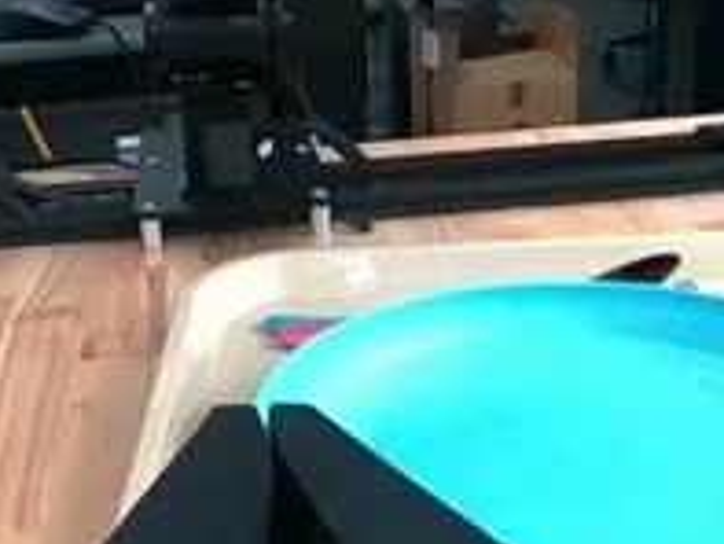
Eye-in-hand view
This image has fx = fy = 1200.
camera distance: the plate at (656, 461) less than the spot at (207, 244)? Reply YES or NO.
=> YES
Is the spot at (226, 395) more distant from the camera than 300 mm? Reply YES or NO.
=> YES
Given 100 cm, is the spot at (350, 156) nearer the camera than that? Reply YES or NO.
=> YES
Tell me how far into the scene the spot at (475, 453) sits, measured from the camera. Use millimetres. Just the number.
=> 471
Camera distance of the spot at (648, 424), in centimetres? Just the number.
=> 49.2
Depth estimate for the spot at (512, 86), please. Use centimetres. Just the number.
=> 342.1
